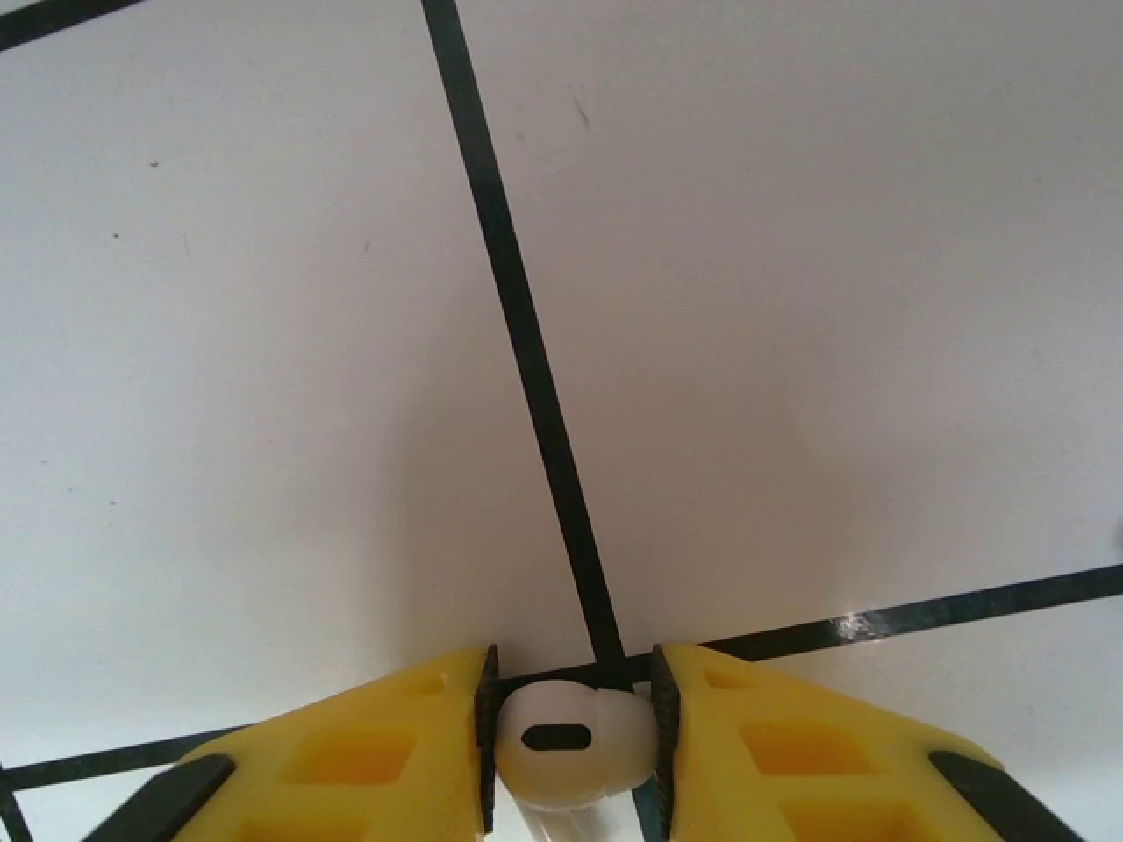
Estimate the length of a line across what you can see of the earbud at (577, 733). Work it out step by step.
Physical size ≈ 1.4 cm
Opposite edges: (577, 685), (577, 807)
Apparent size = 807 - 685 = 122 px
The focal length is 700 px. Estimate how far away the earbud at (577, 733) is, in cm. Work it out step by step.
Depth = focal length * physical size / apparent size = 700 * 1.4 / 122 = 8.0 cm
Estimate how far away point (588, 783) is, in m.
0.085
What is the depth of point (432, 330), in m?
0.088
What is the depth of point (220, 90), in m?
0.086
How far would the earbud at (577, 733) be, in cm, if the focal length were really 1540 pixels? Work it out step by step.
Depth = focal length * physical size / apparent size = 1540 * 1.4 / 122 = 17.7 cm
